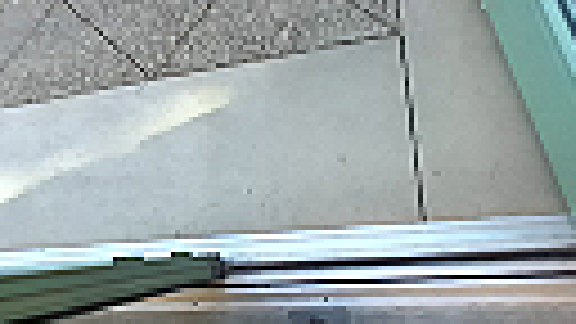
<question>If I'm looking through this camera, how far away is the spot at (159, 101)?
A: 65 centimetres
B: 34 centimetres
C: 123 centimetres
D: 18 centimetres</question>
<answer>C</answer>
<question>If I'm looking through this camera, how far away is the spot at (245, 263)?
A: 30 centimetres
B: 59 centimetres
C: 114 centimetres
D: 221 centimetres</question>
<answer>C</answer>
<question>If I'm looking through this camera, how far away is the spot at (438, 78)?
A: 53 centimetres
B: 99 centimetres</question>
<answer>B</answer>
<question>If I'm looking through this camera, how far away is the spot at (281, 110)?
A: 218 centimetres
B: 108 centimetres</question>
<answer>B</answer>
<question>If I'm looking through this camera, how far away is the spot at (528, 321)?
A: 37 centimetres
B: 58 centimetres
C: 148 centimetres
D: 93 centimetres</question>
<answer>D</answer>
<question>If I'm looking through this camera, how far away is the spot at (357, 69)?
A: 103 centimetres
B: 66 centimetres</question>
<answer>A</answer>
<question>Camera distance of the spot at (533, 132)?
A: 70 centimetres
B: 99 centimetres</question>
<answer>B</answer>
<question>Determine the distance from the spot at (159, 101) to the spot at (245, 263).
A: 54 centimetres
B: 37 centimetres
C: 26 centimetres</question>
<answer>A</answer>
